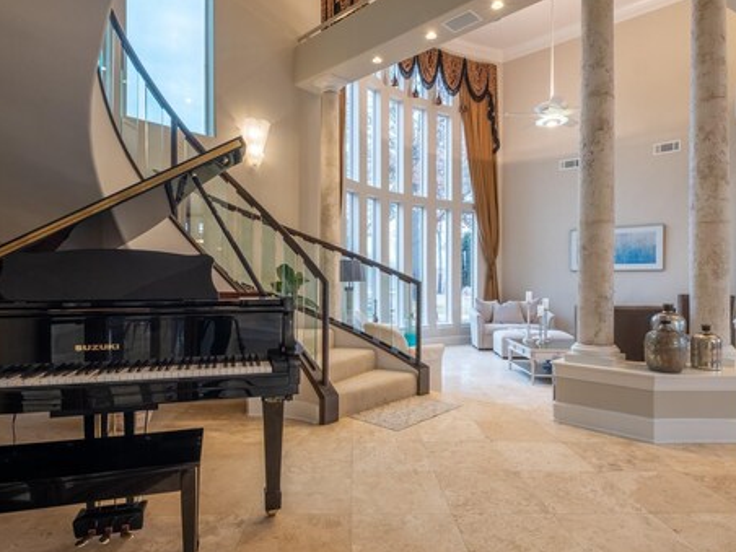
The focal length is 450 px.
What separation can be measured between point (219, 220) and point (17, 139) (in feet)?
5.22

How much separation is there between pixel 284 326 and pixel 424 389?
9.29ft

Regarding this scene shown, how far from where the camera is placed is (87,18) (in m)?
2.19

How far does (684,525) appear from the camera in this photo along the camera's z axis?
2.17 metres

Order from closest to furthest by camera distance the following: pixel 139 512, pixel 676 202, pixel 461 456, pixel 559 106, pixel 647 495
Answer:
pixel 139 512, pixel 647 495, pixel 461 456, pixel 559 106, pixel 676 202

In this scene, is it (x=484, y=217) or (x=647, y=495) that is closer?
(x=647, y=495)

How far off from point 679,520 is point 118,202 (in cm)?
311

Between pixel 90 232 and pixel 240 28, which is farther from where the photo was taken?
pixel 240 28

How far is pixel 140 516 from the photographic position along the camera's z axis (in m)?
1.99

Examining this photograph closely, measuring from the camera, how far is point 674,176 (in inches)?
311

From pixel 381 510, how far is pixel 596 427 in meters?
2.13

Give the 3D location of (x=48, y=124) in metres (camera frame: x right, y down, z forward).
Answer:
(-1.99, -0.93, 2.77)

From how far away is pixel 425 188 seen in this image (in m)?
9.18

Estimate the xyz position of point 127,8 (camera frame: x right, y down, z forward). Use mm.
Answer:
(-2721, -3010, 5118)

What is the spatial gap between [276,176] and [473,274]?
5.20m

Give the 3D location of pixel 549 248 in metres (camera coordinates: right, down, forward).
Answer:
(3.71, -0.55, 9.28)

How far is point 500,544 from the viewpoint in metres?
1.99

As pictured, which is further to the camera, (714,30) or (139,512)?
(714,30)

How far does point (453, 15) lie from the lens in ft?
15.3

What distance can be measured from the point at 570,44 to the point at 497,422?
8.41 metres

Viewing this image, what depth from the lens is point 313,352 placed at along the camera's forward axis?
167 inches

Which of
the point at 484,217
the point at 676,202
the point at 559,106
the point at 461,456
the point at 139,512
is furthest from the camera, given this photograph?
the point at 484,217

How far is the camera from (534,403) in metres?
4.51
